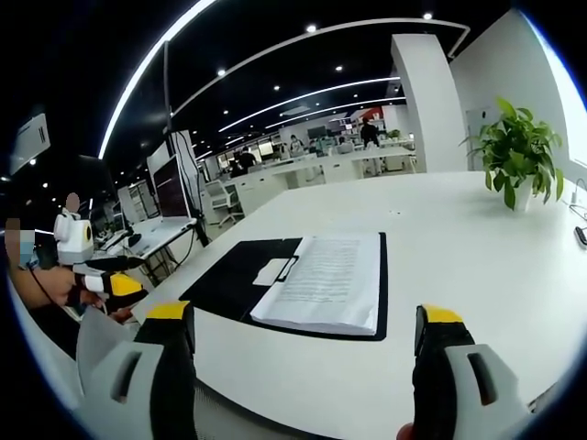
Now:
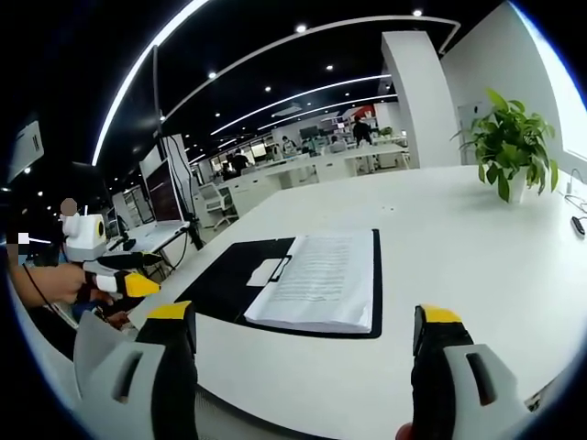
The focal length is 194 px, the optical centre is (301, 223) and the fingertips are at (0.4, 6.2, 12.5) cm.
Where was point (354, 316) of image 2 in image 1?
[360, 319]
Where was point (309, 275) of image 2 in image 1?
[316, 276]
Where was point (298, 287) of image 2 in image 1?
[305, 288]
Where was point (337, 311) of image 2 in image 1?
[344, 312]
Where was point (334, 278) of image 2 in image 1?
[341, 280]
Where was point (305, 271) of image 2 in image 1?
[312, 272]
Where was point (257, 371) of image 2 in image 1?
[261, 370]
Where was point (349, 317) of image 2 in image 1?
[356, 319]
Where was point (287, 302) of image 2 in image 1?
[294, 303]
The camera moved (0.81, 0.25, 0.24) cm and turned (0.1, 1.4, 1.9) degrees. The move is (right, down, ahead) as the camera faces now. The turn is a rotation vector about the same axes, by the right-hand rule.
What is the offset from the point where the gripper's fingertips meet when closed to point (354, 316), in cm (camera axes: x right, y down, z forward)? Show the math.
Same point in image 1: (360, 319)
Lens distortion: too large to triangulate
Depth by eye ≈ 24.8 cm
Right of the camera ≈ 7.6 cm
Down from the camera ≈ 13.4 cm
Offset = (right, down, depth) - fingertips = (7.6, 13.4, 24.8) - (0.4, 6.2, 12.5) = (7.2, 7.2, 12.3) cm
Is that point where the fingertips would close? no
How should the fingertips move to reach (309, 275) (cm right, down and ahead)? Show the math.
Same point in image 1: (316, 276)
Lens distortion: small
Corrected for the turn = (316, 276) rotated by (-0.1, -1.4, -1.9) degrees = (313, 276)
Shift in x = 313 - 309 = 4 px, too small to triangulate
Depth by eye ≈ 37.6 cm
Right of the camera ≈ 1.6 cm
Down from the camera ≈ 10.3 cm
Offset = (right, down, depth) - fingertips = (1.6, 10.3, 37.6) - (0.4, 6.2, 12.5) = (1.2, 4.1, 25.1) cm
Is that point where the fingertips would close? no
